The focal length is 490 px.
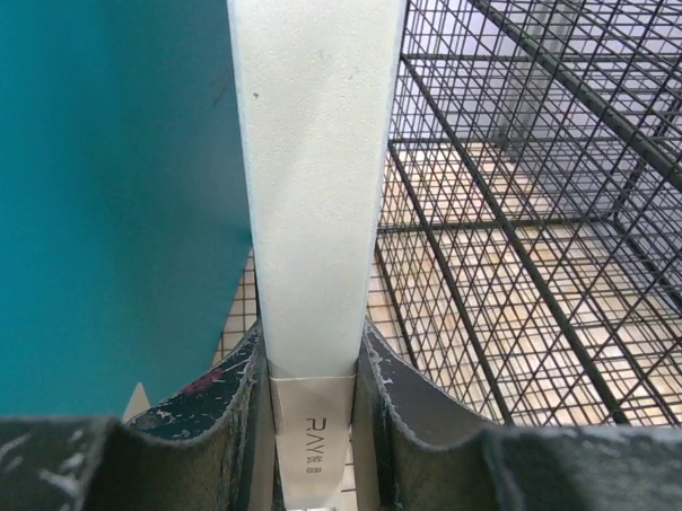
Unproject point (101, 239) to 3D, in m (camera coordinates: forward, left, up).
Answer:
(0.168, 0.084, 0.006)

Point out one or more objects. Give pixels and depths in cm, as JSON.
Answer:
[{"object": "teal folder", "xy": [43, 185], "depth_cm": 13.3}, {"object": "thin white folder", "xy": [314, 151], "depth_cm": 7.6}]

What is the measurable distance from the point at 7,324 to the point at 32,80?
65mm

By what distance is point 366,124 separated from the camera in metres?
0.074

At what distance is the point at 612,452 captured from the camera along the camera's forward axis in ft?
0.106

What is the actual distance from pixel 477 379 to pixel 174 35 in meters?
0.262

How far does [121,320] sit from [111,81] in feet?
0.304

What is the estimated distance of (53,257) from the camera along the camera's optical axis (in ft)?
0.475

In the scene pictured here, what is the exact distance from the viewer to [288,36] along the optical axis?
64 mm

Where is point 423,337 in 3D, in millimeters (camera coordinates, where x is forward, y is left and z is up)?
(339, -57, -57)

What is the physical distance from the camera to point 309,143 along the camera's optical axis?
0.247 ft

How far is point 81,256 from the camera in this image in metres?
0.159

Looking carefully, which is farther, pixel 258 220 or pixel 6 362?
pixel 6 362

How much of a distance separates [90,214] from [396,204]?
30.8 cm

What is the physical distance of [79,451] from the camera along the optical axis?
1.26 inches

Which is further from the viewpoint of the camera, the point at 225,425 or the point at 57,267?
the point at 57,267

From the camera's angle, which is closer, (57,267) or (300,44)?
(300,44)

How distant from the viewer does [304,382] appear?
0.383 feet
